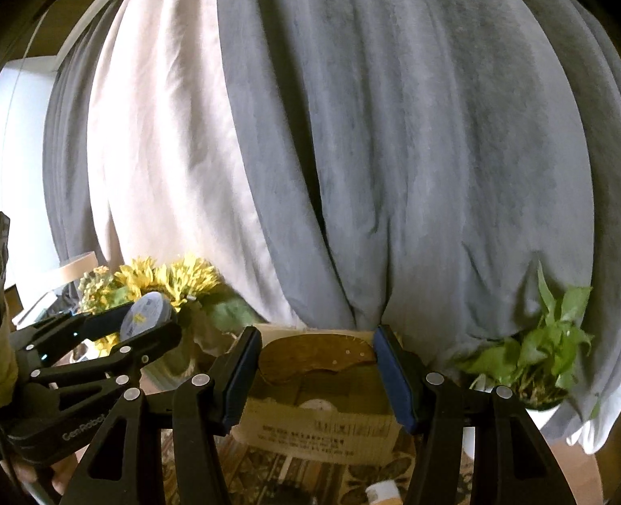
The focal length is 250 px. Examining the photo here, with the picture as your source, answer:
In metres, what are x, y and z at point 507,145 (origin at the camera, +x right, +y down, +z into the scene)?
(0.238, -0.136, 0.213)

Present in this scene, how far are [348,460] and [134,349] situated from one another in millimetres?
304

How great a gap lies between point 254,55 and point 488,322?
546 millimetres

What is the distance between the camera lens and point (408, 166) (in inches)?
9.89

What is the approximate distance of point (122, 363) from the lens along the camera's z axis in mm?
86

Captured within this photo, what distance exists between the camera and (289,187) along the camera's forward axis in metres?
0.305

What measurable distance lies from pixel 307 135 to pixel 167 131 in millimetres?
258

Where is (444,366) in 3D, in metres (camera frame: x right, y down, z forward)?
(0.238, 0.200, 0.364)

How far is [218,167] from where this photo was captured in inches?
15.71

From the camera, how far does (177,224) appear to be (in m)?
0.423

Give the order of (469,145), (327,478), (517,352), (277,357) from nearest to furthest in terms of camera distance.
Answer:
(277,357) < (517,352) < (327,478) < (469,145)

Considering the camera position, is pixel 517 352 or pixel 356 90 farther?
pixel 356 90

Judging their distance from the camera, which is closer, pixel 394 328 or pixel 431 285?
pixel 431 285

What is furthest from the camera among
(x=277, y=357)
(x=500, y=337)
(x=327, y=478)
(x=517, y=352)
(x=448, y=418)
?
(x=500, y=337)

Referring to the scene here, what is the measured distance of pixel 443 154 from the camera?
22.0cm

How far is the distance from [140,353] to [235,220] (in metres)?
0.342

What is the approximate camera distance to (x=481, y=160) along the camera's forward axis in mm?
267

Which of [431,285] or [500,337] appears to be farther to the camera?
[500,337]

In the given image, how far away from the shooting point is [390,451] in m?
0.220

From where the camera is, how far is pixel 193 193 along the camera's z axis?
36.5 cm

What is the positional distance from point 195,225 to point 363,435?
0.393 metres

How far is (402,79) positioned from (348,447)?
1.431 ft

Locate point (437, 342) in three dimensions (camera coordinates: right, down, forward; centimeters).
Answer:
(18.6, 13.0, 31.4)
